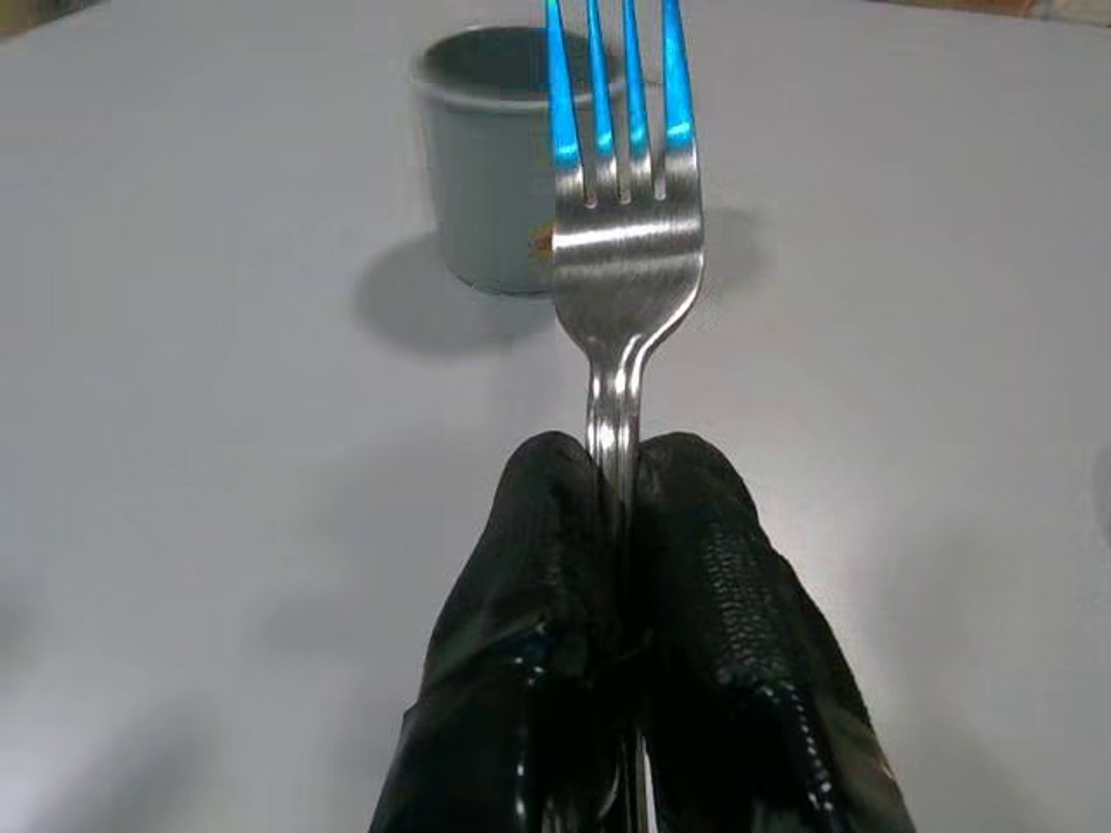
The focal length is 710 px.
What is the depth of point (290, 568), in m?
0.207
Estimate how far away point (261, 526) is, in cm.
21.7
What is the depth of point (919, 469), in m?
0.238
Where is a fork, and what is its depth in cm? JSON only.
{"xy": [627, 235], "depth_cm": 11.6}
